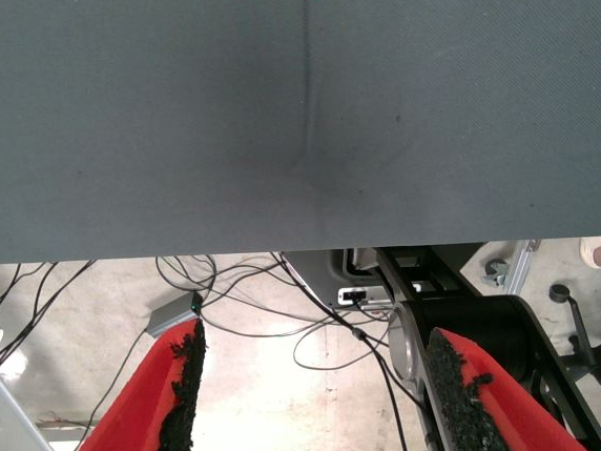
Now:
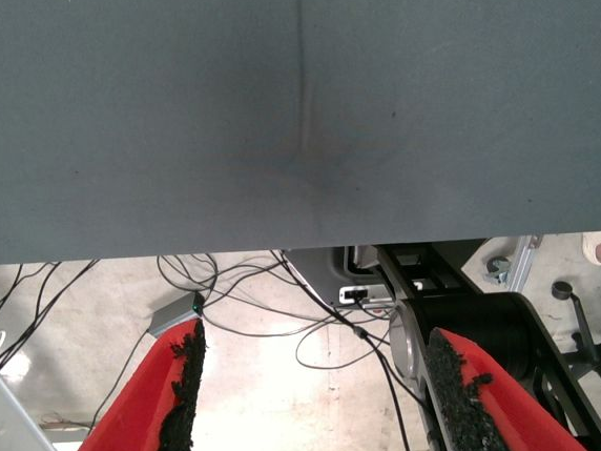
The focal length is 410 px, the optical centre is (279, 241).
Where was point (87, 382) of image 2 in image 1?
[84, 381]
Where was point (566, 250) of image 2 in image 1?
[564, 253]
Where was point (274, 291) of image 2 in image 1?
[273, 292]
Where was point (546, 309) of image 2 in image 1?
[544, 312]
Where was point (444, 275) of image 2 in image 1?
[443, 278]
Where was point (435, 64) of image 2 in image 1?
[440, 69]
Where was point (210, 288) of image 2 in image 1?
[209, 288]
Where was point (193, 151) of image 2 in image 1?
[197, 153]
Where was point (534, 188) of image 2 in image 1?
[536, 193]
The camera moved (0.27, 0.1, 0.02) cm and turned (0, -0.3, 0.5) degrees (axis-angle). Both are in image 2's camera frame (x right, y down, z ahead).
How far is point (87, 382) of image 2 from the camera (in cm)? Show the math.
In image 1: (84, 381)
Lens distortion: small
Corrected for the turn = (84, 381) rotated by (0, 0.3, -0.5) degrees = (88, 382)
Shift in x = 88 - 87 = 1 px, too small to triangulate
Depth: about 177.7 cm
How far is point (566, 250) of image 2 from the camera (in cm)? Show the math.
In image 1: (564, 253)
Lens distortion: small
Corrected for the turn = (564, 253) rotated by (0, 0.3, -0.5) degrees = (567, 251)
Shift in x = 567 - 566 = 1 px, too small to triangulate
Depth: about 140.9 cm
